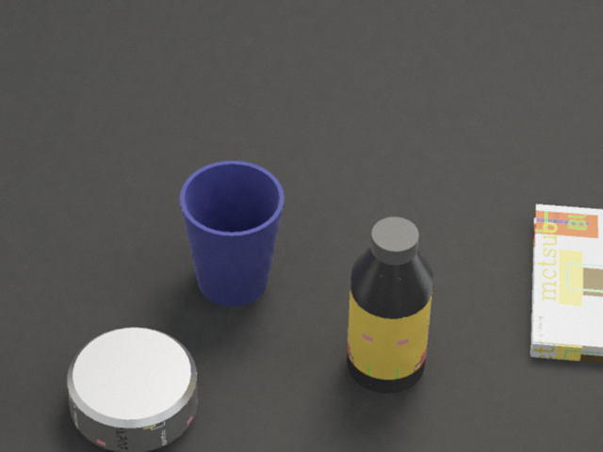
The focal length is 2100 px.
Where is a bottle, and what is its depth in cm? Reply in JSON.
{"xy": [389, 310], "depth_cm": 134.8}
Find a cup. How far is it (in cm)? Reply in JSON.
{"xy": [232, 209], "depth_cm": 146.5}
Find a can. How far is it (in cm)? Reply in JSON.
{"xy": [133, 390], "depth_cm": 136.4}
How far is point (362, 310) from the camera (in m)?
1.361
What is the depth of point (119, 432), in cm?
135.2
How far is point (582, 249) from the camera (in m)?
1.484
